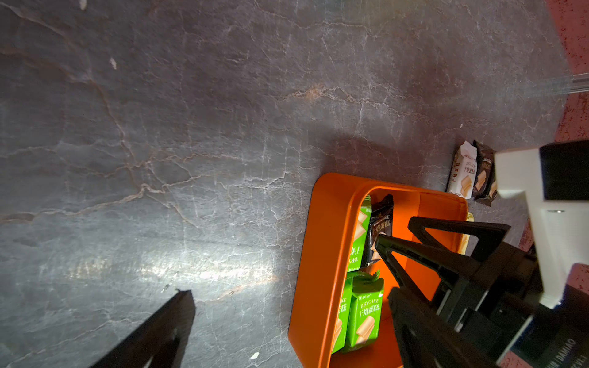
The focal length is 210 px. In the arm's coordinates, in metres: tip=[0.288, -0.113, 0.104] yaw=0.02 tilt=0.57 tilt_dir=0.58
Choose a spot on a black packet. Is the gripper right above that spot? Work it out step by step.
Black packet: at (381, 217)
Going straight down, the gripper lands at: (239, 227)
Gap right in the image ≈ 0.145 m
Gap up in the image ≈ -0.008 m, ignoring height (the point only appears above the landing spot because of the viewpoint)
Image right, in the arm's axes = (cos(yaw), sin(yaw)) = (cos(0.02), sin(0.02)) = (1.000, 0.020)
Image up, in the arm's axes = (-sin(yaw), cos(yaw)) = (-0.020, 1.000)
Move = gap right × image right + gap up × image up = 0.145 × (1.000, 0.020) + (-0.008) × (-0.020, 1.000) = (0.145, -0.005) m
New position = tip + move = (0.288, -0.113) + (0.145, -0.005) = (0.433, -0.118) m
Length of the move = √(0.145² + (-0.005)²) = 0.145 m
Lined up (within 0.02 m)? 0.145 ≥ 0.02, so no
